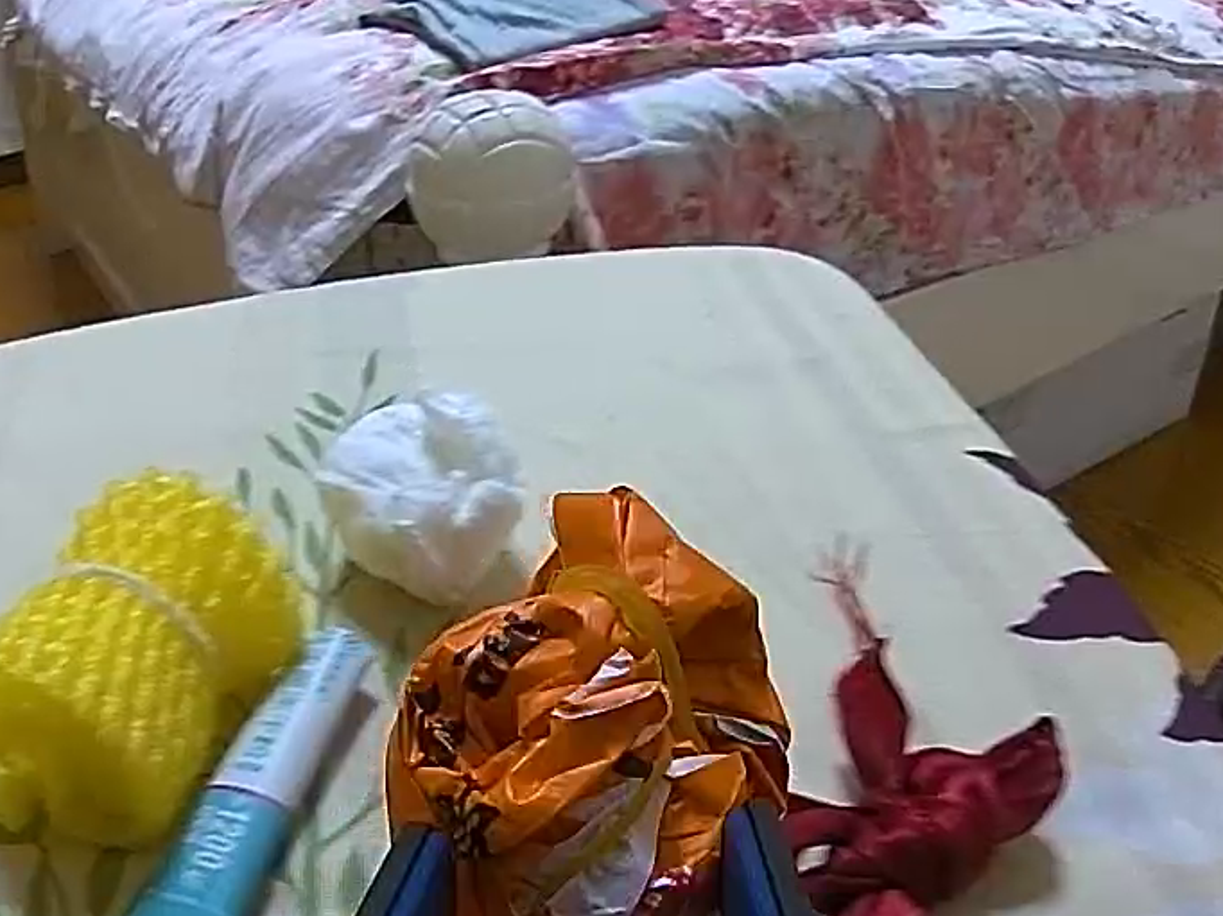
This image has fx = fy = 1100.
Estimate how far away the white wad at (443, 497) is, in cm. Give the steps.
Real size ≈ 4.5 cm
Edges: (337, 540), (522, 467)
Size in the image = √((522 − 337)² + (540 − 467)²) = 199 px
Distance from the camera = focal length × real size / size in the image = 1100 × 4.5 / 199 = 24.9 cm
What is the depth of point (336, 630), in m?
0.235
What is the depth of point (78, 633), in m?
0.187
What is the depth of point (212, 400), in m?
0.334
